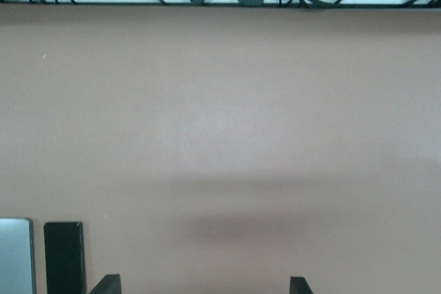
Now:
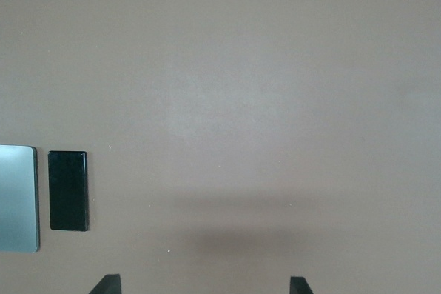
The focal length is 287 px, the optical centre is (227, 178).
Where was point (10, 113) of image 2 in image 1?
[6, 186]
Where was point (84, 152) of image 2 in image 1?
[80, 222]
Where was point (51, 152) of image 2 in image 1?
[47, 224]
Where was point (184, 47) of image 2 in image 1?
[176, 118]
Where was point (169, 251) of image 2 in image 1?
out of view
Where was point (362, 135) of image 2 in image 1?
[354, 198]
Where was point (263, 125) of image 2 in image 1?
[257, 192]
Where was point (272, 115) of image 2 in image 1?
[265, 181]
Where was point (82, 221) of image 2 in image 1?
[79, 289]
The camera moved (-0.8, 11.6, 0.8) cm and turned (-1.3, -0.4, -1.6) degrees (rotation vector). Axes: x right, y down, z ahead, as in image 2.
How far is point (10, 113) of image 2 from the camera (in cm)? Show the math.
In image 1: (6, 186)
Lens distortion: small
With the camera's turn undone = (6, 186) rotated by (1.3, 0.4, 1.6) degrees = (9, 173)
Disparity in y = 173 - 113 = 60 px
Pixels from centre = 173 - 178 = -5 px
Depth = (focal length × move down - pixels from centre × move ahead) / disparity = (287 × 11.6 - (-5) × 0.8) / 60 = (3329.2 - (-4)) / 60 = 3333.2 / 60 = 55.6 cm
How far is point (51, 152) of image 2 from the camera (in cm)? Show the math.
In image 1: (47, 224)
Lens distortion: small
With the camera's turn undone = (47, 224) rotated by (1.3, 0.4, 1.6) degrees = (49, 212)
Disparity in y = 212 - 152 = 60 px
Pixels from centre = 212 - 178 = 34 px
Depth = (focal length × move down - pixels from centre × move ahead) / disparity = (287 × 11.6 - 34 × 0.8) / 60 = (3329.2 - 27.2) / 60 = 3302 / 60 = 55.0 cm
